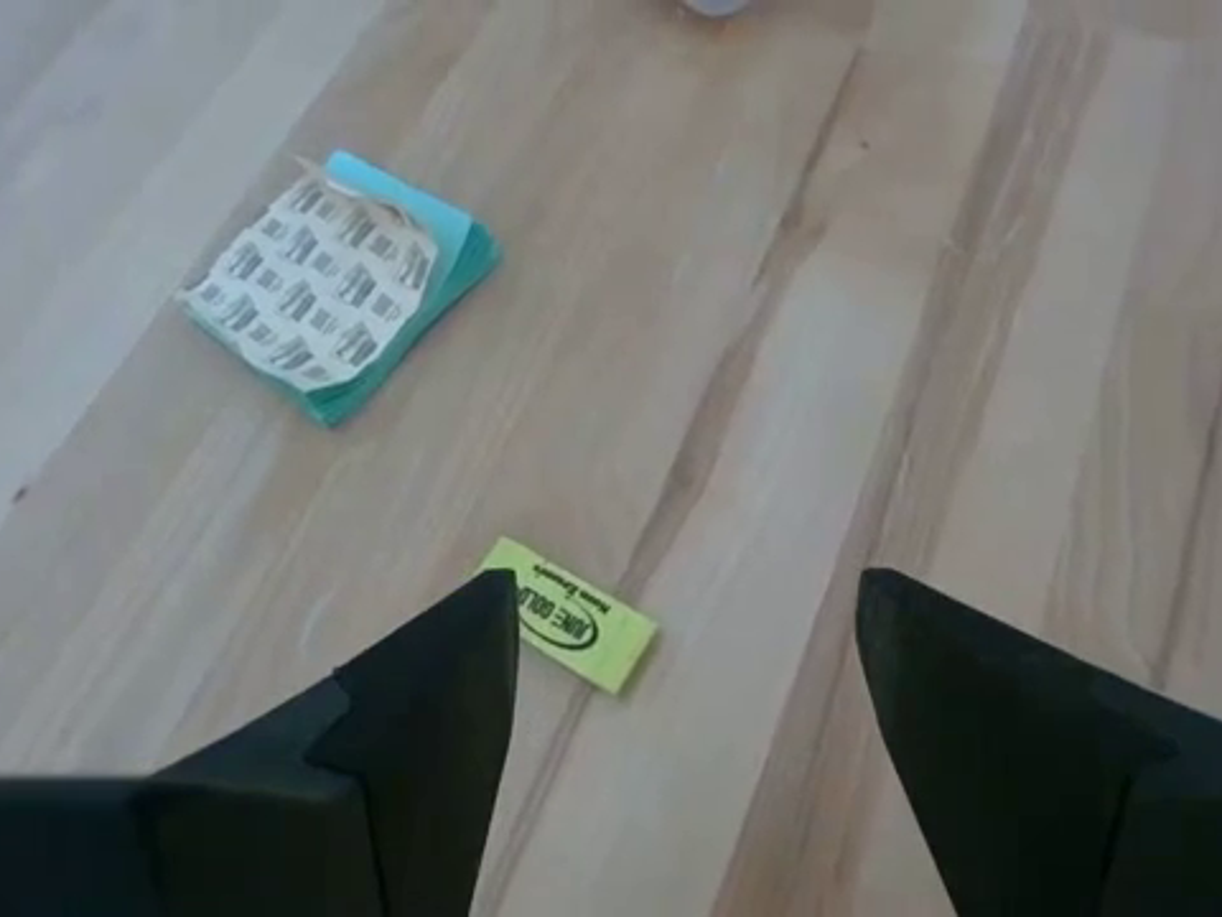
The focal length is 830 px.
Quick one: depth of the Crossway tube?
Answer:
Not visible.
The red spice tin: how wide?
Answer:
No red spice tin visible.
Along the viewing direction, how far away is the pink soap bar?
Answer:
Not in frame.
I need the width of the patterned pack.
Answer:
Approximately 7.5 cm.
